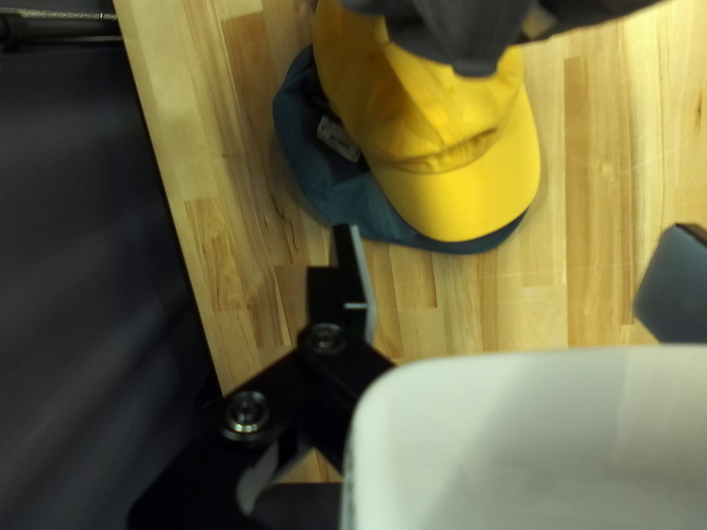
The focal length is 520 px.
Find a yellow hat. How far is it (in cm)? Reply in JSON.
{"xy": [440, 124], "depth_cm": 42.0}
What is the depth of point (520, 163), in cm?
48.3
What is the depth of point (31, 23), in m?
0.45
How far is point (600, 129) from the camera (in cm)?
50.1
